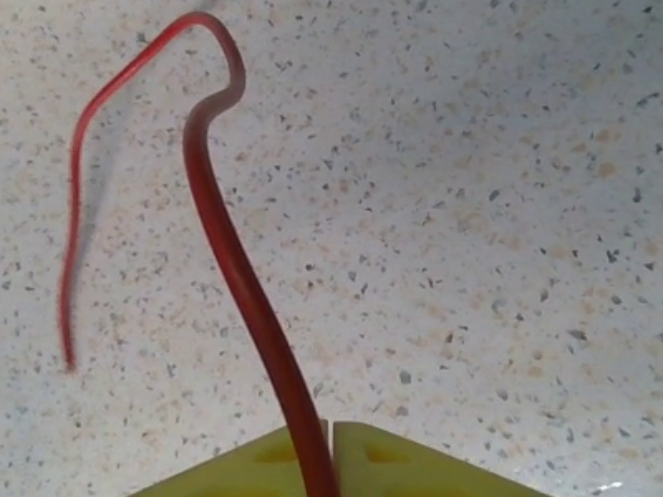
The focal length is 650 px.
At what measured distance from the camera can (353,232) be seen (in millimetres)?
198

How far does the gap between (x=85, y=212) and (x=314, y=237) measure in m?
0.09

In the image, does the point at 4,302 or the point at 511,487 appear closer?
the point at 511,487

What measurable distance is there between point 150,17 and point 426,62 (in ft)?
0.33

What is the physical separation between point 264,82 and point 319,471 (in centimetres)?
15.9

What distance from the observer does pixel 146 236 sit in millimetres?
225

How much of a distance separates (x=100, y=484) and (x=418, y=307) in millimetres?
138

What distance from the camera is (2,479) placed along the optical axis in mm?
257

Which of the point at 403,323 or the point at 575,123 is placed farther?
the point at 403,323

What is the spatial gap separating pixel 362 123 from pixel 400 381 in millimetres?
78

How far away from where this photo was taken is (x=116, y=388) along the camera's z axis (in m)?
0.23

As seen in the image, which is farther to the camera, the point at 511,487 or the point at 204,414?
the point at 204,414

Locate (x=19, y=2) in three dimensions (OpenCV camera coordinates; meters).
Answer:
(-0.120, -0.094, 0.241)

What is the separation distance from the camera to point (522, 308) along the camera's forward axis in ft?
0.59

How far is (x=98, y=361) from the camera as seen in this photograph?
23.6cm

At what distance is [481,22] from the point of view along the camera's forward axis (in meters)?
0.18

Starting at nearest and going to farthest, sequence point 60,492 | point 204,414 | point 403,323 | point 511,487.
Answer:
1. point 511,487
2. point 403,323
3. point 204,414
4. point 60,492

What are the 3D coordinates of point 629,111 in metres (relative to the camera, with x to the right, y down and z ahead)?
(0.078, -0.036, 0.168)

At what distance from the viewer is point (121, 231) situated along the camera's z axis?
0.752ft

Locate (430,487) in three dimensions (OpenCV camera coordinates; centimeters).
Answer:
(1.1, 2.6, 7.3)

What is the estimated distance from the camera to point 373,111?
0.633 feet

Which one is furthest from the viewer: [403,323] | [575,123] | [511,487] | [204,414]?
[204,414]
